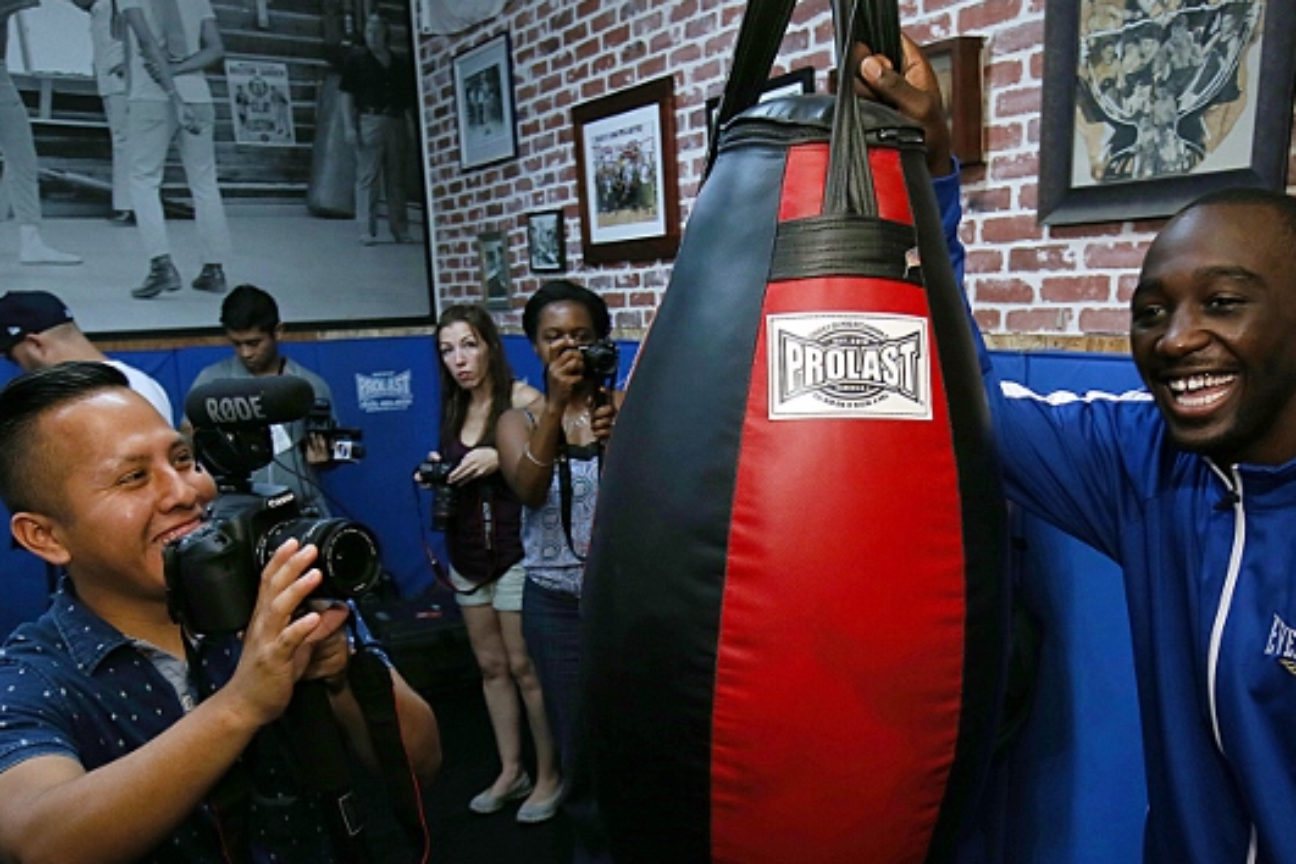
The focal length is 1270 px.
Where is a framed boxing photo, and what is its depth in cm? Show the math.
Position in the image: (628, 174)
Opposite edges: (626, 262), (628, 89)
Apparent size = √((628 − 626)² + (262 − 89)²) = 173 px
Real size ≈ 48.6 cm
Depth = focal length × real size ÷ apparent size = 1270 × 48.6 ÷ 173 = 356.8 cm
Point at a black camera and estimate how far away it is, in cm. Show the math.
Position in the image: (250, 516)
Opposite edges: (247, 379), (247, 623)
Apparent size = 623 − 379 = 244 px
Real size ≈ 22.9 cm
Depth = focal length × real size ÷ apparent size = 1270 × 22.9 ÷ 244 = 119.2 cm
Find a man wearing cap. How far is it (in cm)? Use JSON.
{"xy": [54, 342], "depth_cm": 293.2}
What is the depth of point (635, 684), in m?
1.305
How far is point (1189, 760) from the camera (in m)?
1.404
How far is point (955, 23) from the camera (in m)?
2.444
